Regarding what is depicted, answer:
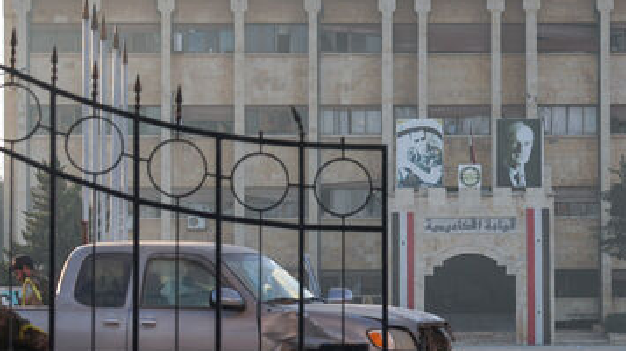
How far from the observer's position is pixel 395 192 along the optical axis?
67.6 m

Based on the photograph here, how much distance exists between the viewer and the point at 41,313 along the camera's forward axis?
14.2 m

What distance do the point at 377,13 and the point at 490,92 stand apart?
19.6 feet

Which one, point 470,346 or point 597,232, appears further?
point 597,232

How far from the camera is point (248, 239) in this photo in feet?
249

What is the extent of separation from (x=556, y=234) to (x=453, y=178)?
5.33 metres

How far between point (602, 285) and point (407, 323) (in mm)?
59492

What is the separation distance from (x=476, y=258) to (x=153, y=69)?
16.1 metres

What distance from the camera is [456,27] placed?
7605 cm

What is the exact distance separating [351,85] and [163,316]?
60617 millimetres

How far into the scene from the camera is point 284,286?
15455 millimetres

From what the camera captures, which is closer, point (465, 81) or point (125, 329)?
point (125, 329)

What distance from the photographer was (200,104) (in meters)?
76.5

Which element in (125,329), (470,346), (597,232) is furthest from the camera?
(597,232)

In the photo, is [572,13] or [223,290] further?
[572,13]

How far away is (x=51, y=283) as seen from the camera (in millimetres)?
8395

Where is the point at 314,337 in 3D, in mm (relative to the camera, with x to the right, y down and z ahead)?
(15, 1400, 15044)

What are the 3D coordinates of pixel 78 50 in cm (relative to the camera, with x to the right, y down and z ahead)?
(-1030, -550, 7761)

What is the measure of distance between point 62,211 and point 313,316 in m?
44.0

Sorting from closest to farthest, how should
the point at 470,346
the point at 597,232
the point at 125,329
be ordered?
the point at 125,329, the point at 470,346, the point at 597,232

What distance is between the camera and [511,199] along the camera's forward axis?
219 feet

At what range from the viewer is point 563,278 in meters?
75.6

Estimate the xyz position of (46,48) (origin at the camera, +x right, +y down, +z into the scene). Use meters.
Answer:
(-11.65, -5.56, 77.44)
